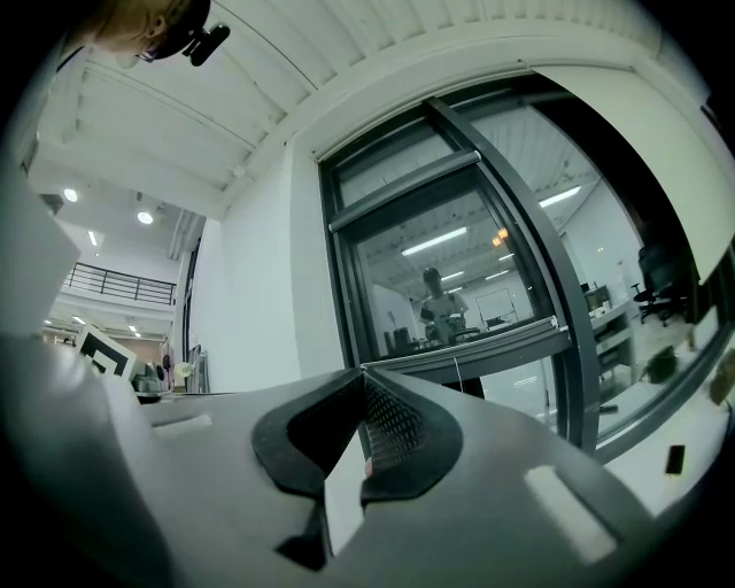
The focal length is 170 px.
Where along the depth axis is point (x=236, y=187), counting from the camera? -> 118.2 centimetres
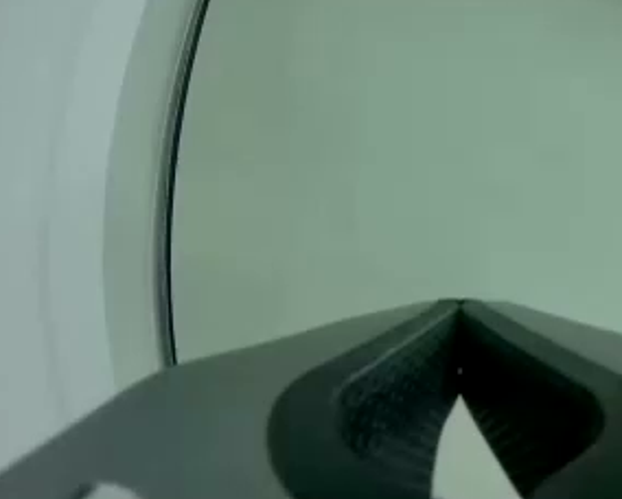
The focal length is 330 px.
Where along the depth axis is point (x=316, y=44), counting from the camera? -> 60.4 centimetres
